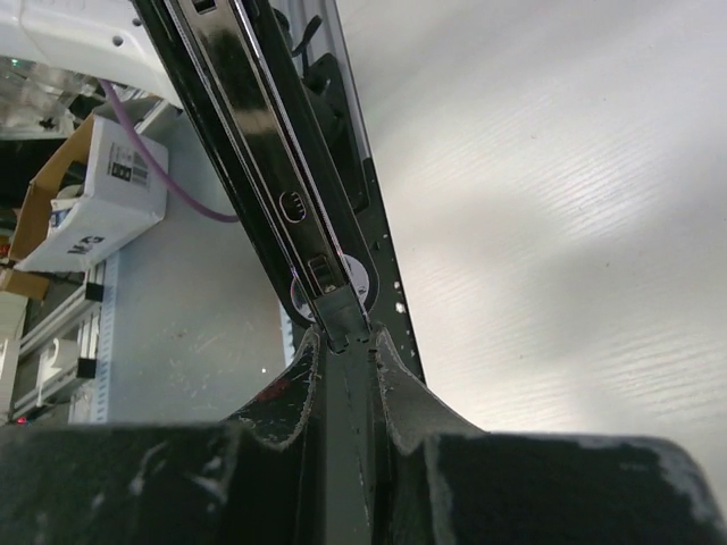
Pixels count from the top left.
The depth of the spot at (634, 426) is 0.22 meters.
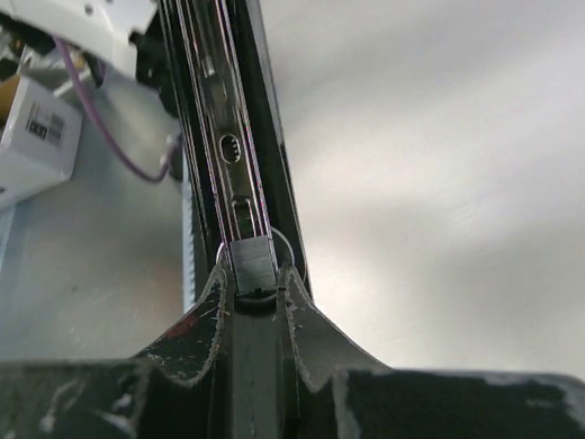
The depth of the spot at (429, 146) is 0.36 meters.
